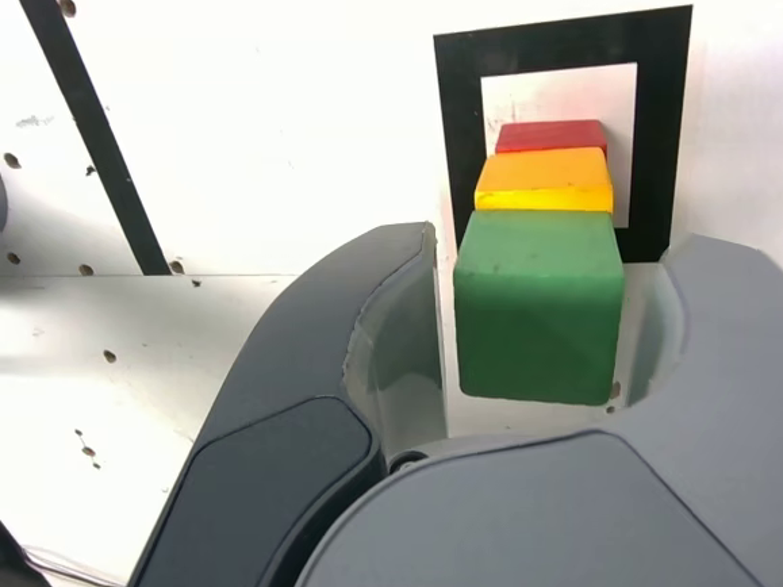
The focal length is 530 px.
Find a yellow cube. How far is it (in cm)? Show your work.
Location: (548, 180)
Opposite edges: (481, 176), (610, 180)
Apparent size = sqrt((610 - 481)**2 + (180 - 176)**2) = 129 px
Physical size ~ 4.0 cm
Distance from the camera = focal length * physical size / apparent size = 530 * 4.0 / 129 = 16.4 cm
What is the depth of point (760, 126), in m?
0.206
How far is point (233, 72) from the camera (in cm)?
23.8
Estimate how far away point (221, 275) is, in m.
0.298
